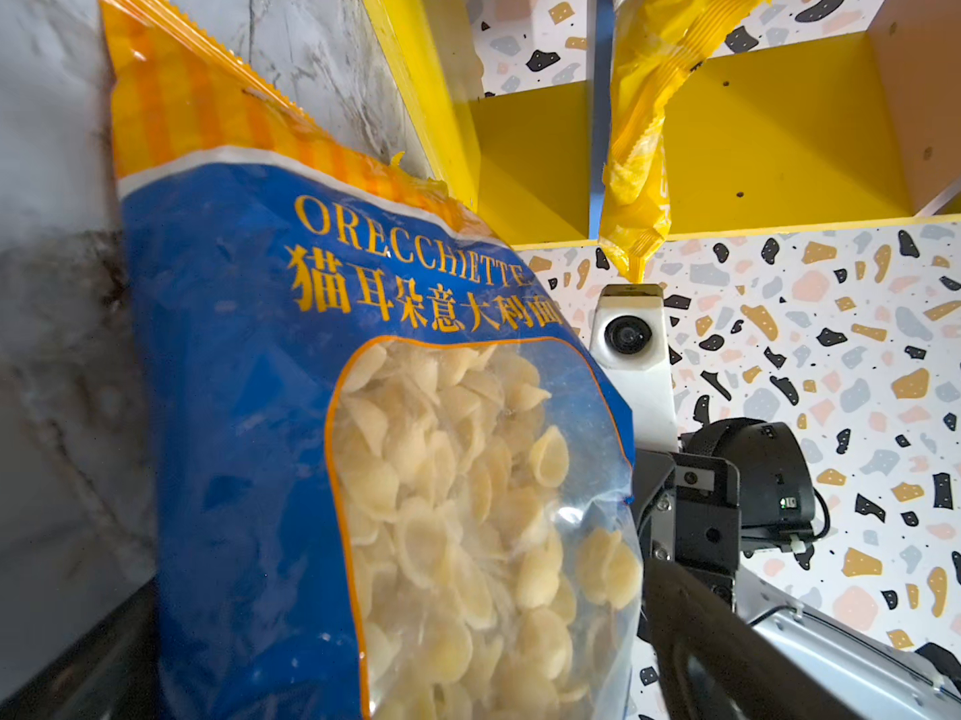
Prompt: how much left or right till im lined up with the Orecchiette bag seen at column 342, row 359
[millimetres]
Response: left by 15

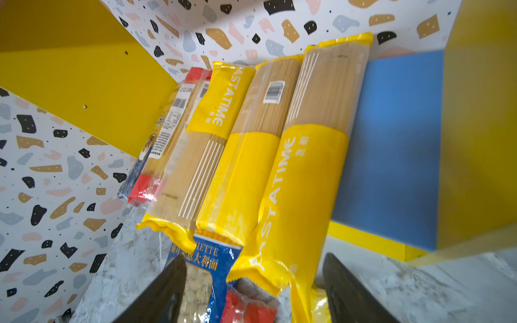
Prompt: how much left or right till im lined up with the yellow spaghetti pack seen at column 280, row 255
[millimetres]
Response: right by 22

